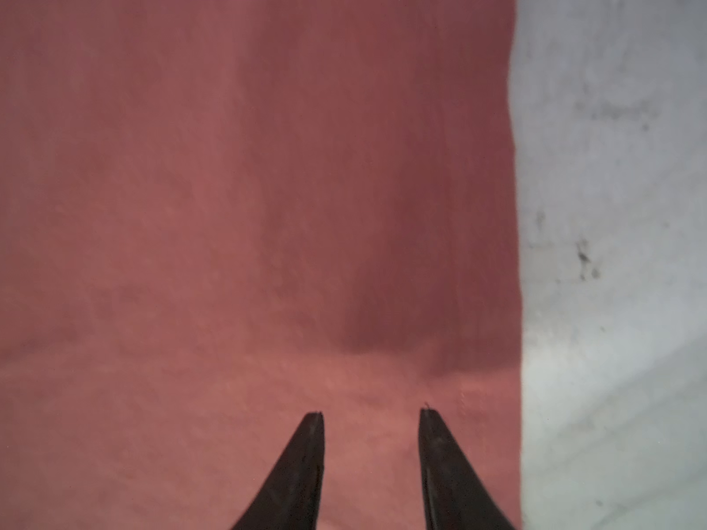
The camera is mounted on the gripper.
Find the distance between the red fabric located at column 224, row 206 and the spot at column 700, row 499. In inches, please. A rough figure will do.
Approximately 8 in.
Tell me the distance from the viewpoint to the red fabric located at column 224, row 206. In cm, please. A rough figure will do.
Approximately 11 cm.
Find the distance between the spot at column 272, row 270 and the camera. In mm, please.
Approximately 115 mm.
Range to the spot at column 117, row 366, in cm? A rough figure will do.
Approximately 14 cm.
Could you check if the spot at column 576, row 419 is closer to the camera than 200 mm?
Yes.
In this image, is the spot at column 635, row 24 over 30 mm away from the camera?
Yes.
